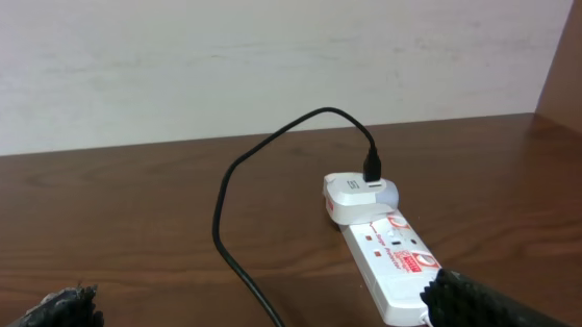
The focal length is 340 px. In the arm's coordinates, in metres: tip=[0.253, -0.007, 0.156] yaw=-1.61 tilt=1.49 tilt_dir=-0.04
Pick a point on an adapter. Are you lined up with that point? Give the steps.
Adapter: pixel (357, 195)
Spot straight below the gripper: below the picture
Gap right in the picture ~ 0.100 m
Gap up in the picture ~ 0.220 m
Picture right, in the arm's axes = (cos(yaw), sin(yaw)) = (cos(-1.61), sin(-1.61)) = (-0.039, -0.999)
Picture up, in the arm's axes = (-sin(yaw), cos(yaw)) = (0.999, -0.039)
Move = gap right * picture right + gap up * picture up = 0.100 * (-0.039, -0.999) + 0.220 * (0.999, -0.039) = (0.216, -0.108) m
Target = tip + move = (0.253, -0.007) + (0.216, -0.108) = (0.469, -0.115) m
Distance to move = sqrt(0.216**2 + (-0.108)**2) = 0.241 m
Lined up (within 0.02 m)? 0.241 >= 0.02, so no
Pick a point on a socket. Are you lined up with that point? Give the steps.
Socket: pixel (394, 259)
Spot straight below the gripper: below the picture
Gap right in the picture ~ 0.121 m
Gap up in the picture ~ 0.163 m
Picture right, in the arm's axes = (cos(yaw), sin(yaw)) = (cos(-1.61), sin(-1.61)) = (-0.039, -0.999)
Picture up, in the arm's axes = (-sin(yaw), cos(yaw)) = (0.999, -0.039)
Move = gap right * picture right + gap up * picture up = 0.121 * (-0.039, -0.999) + 0.163 * (0.999, -0.039) = (0.158, -0.127) m
Target = tip + move = (0.253, -0.007) + (0.158, -0.127) = (0.411, -0.134) m
Distance to move = sqrt(0.158**2 + (-0.127)**2) = 0.203 m
Lined up (within 0.02 m)? 0.203 >= 0.02, so no
